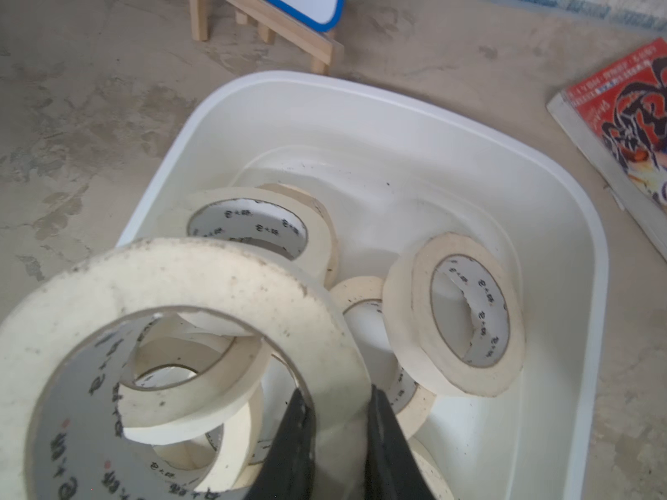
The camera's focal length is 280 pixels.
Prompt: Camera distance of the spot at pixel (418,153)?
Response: 26 centimetres

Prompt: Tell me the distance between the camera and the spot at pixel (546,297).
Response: 23 centimetres

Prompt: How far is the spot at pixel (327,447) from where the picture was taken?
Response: 8 centimetres

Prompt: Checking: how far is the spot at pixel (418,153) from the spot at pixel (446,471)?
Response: 27 centimetres

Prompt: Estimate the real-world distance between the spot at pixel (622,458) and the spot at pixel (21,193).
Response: 67 centimetres

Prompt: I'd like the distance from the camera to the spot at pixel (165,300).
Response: 8 centimetres

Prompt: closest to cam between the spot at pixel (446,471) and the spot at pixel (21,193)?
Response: the spot at pixel (446,471)

